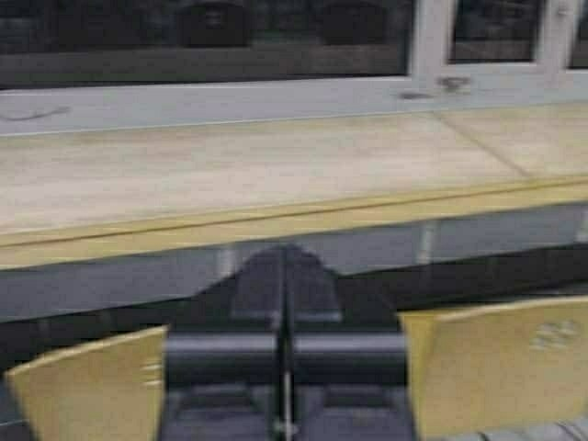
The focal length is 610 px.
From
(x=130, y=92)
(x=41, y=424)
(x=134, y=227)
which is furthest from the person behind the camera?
(x=130, y=92)

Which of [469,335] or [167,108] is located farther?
[167,108]

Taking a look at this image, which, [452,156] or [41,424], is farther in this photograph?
[452,156]

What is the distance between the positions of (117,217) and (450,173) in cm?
82.1

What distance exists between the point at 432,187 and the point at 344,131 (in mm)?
383

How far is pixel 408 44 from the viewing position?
6.108 feet

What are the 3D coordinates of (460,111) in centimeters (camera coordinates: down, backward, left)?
(-39.7, -192.8, -53.1)

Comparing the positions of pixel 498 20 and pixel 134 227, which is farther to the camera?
pixel 498 20

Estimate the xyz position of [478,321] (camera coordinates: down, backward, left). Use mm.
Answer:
(129, -930, -283)

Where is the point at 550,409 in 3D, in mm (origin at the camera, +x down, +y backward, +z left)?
(320, -1124, -477)

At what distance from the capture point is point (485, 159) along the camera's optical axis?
5.346ft

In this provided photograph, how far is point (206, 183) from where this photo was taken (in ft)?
4.673

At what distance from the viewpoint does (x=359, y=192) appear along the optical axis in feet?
4.683

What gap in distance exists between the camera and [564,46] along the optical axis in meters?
1.992

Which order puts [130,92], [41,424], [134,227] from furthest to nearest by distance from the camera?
[130,92], [134,227], [41,424]

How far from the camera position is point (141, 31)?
1675 millimetres

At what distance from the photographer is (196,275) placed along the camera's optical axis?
6.186ft

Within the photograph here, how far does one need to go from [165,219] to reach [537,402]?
81.1cm

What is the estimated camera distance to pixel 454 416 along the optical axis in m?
1.089

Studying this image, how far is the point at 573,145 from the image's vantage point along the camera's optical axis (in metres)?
1.739

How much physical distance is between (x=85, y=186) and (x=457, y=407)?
91.7 centimetres

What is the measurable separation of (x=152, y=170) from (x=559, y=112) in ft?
4.403

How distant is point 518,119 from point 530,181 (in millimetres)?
462
